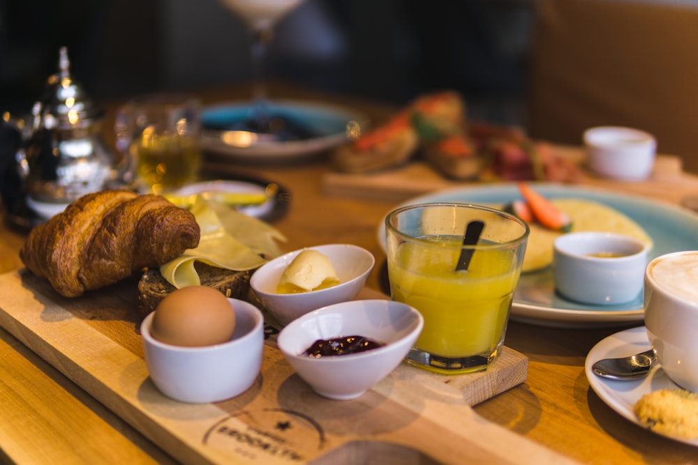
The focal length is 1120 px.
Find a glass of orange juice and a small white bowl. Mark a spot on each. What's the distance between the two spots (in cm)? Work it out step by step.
Glass of orange juice: pixel (451, 288), depth ≈ 70.7 cm
Small white bowl: pixel (350, 365), depth ≈ 66.0 cm
Difference across the image ≈ 7.7 cm
Depth difference = 70.7 - 66.0 = 4.7 cm
Distance = sqrt(difference across the image^2 + depth difference^2) = sqrt(7.7^2 + 4.7^2) = 9.0 cm
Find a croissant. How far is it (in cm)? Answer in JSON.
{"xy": [107, 240], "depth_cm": 77.9}
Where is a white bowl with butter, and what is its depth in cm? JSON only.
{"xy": [315, 272], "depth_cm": 75.7}
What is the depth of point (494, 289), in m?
0.710
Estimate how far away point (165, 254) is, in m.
0.774
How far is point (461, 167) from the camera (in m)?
1.148
